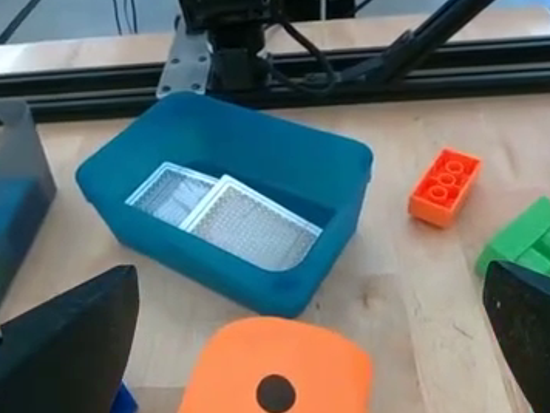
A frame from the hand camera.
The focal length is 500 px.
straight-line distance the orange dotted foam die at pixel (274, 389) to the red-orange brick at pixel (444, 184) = 8.8 inches
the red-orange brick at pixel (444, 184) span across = 1.4 inches
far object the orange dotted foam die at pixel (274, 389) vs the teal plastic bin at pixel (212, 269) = The teal plastic bin
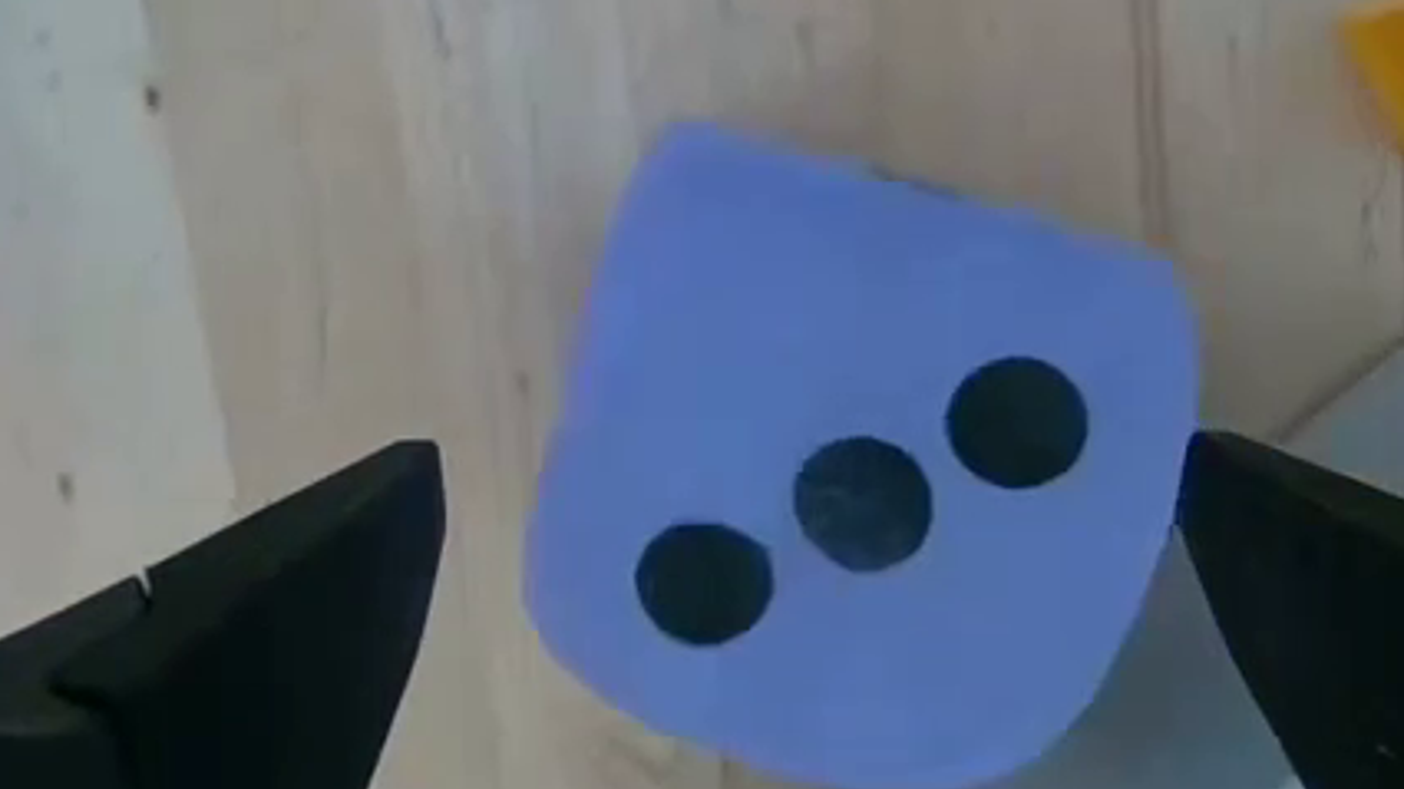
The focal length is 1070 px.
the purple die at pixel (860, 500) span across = 2.9 inches
